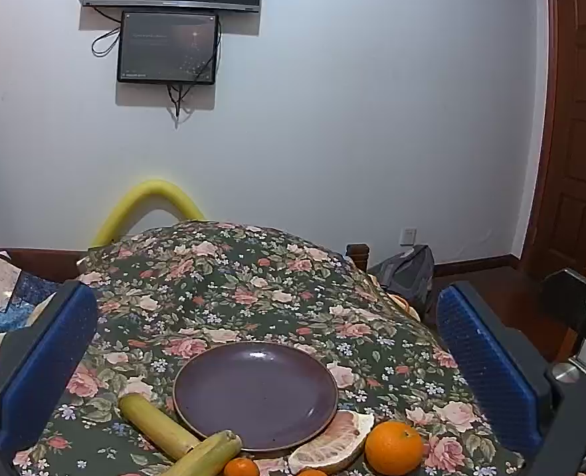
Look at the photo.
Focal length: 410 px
How far away from the viewer does the floral-covered table @ (x=254, y=285) sit (centimetres)? Just the number.
=> 82
Along the viewing direction, how far away is the empty purple plate @ (x=256, y=394) (centimetres)? Just the number.
=> 48
What's the distance from my viewpoint to the backpack @ (x=407, y=278) (centimetres)? Just the number.
=> 175
Let me check the distance from the backpack @ (x=407, y=278) to the surface at (x=459, y=122). In centimetres, please. Just the number.
=> 88
